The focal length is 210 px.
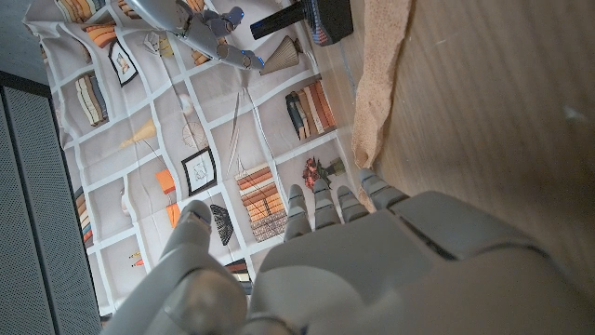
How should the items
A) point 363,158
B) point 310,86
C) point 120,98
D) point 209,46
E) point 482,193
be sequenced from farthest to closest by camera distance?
point 120,98 → point 310,86 → point 363,158 → point 209,46 → point 482,193

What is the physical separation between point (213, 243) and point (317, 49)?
552mm

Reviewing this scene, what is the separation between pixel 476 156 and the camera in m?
0.111

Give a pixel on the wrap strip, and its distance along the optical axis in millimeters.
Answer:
(381, 85), 181 millimeters

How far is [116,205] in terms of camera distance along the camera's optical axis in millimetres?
644

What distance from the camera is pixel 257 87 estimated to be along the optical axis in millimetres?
602

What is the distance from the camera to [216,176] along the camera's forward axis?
599mm

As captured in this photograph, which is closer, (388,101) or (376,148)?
(388,101)

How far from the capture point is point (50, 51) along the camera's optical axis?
71.1 cm

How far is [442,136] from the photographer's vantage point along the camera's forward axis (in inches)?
5.28

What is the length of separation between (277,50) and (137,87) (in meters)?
0.456

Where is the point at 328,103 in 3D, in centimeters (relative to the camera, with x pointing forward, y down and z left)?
(56.2, -17.1, -9.7)

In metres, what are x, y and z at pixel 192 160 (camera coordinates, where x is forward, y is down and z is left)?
(0.620, -0.033, 0.300)

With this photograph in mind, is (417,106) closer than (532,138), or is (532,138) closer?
(532,138)

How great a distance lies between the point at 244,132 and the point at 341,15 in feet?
1.396

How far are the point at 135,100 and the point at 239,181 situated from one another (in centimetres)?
42.1

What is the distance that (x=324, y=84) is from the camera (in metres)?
0.527

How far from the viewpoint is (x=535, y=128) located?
79 mm
